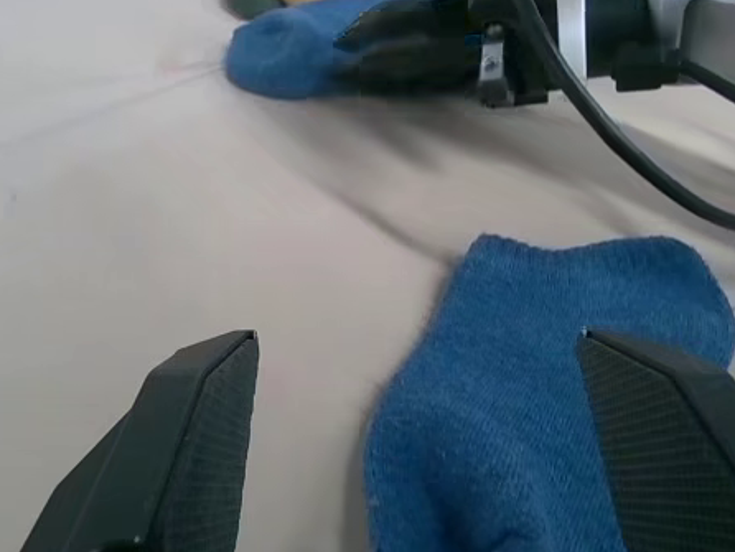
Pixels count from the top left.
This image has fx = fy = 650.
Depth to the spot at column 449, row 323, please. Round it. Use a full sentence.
The camera sees the spot at column 449, row 323 at a depth of 20 cm.

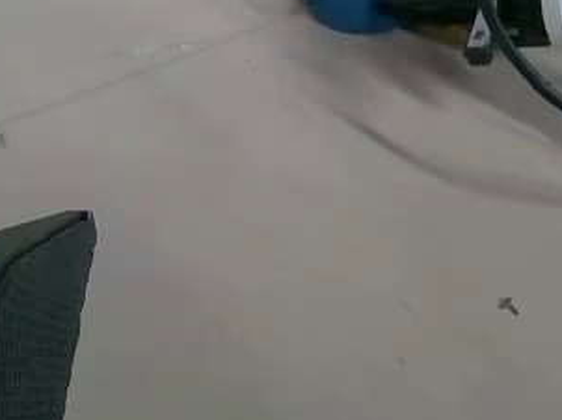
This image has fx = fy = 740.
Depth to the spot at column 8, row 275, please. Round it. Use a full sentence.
The camera sees the spot at column 8, row 275 at a depth of 7 cm.

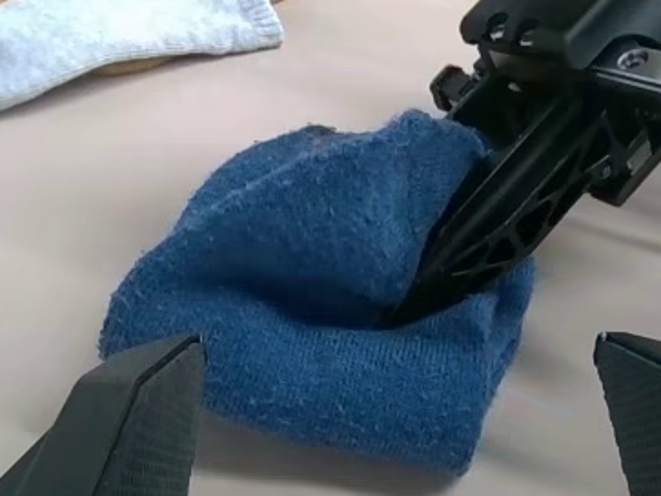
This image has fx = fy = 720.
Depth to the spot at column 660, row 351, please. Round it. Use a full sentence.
The camera sees the spot at column 660, row 351 at a depth of 9 cm.

